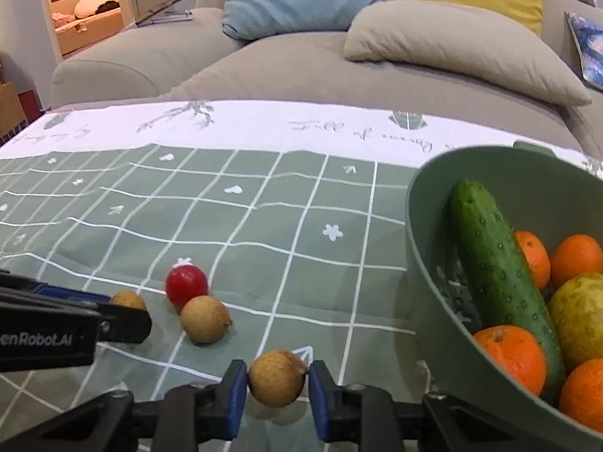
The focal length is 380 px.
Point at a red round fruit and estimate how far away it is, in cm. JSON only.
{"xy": [185, 283], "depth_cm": 21.3}
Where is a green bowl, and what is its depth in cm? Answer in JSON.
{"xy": [549, 197], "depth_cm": 20.2}
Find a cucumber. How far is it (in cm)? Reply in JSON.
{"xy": [504, 294], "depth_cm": 16.3}
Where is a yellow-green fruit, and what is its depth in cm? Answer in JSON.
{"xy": [596, 317], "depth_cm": 13.6}
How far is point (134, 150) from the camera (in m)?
0.395
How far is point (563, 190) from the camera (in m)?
0.195
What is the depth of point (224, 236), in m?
0.270
